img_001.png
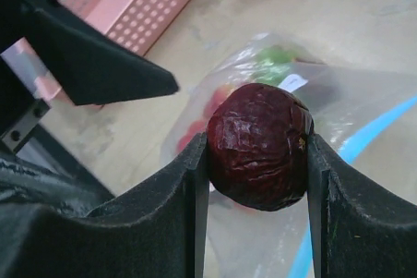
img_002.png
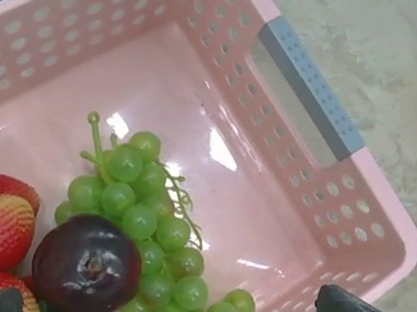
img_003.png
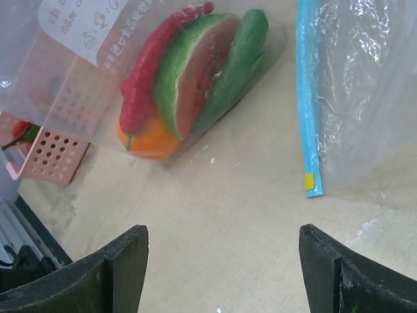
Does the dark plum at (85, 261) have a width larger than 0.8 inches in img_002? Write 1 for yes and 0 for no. 1
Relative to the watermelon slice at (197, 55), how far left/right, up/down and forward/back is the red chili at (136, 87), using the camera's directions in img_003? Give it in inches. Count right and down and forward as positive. (-2.4, 1.1, 0.4)
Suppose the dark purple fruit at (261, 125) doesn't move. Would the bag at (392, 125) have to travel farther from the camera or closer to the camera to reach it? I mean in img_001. closer
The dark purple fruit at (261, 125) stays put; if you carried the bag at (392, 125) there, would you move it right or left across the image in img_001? left
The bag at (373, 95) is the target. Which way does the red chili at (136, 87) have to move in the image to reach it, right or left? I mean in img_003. right
